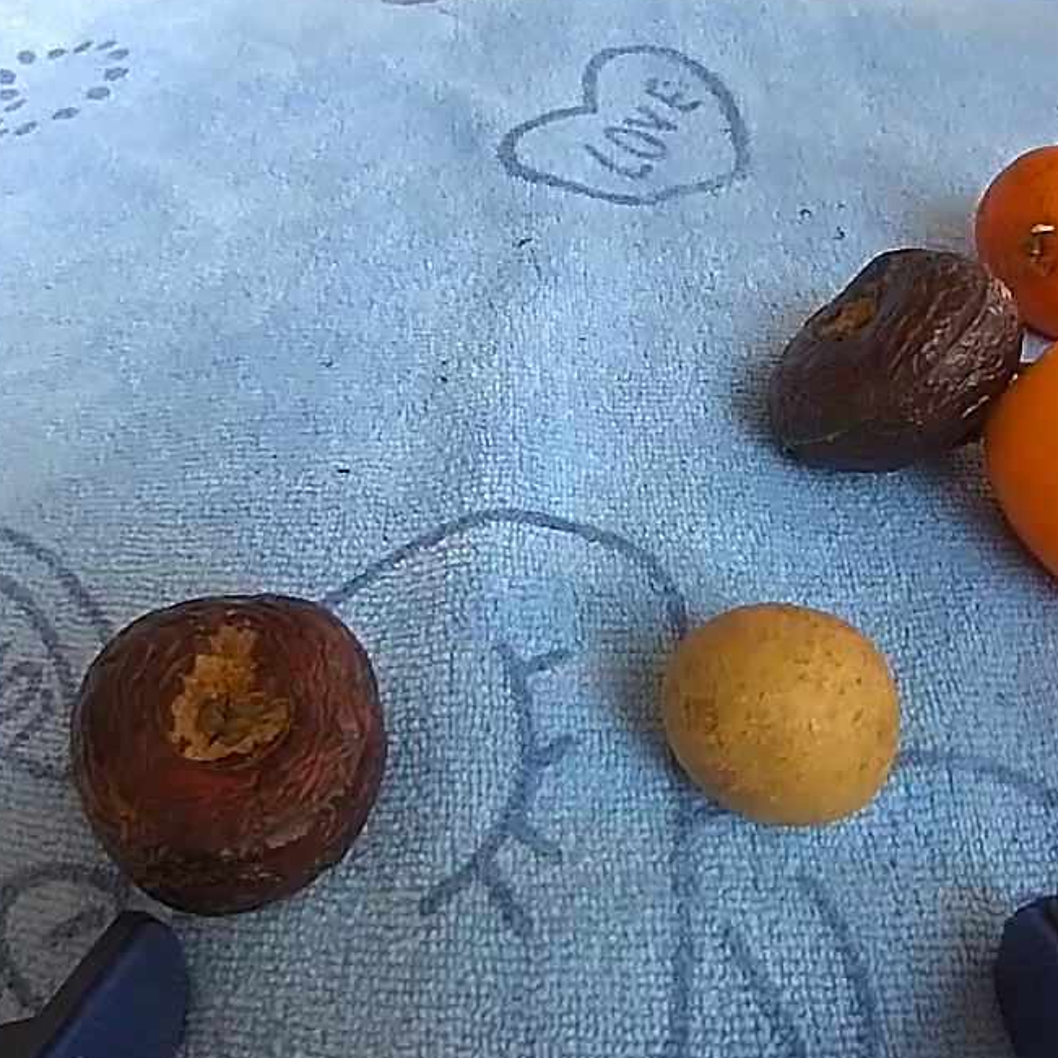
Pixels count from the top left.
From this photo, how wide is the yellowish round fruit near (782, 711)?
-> 27 mm
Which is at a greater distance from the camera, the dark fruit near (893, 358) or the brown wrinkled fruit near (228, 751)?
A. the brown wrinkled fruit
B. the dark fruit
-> B
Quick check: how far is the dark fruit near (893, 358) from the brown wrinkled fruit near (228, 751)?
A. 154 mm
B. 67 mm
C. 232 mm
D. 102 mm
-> D
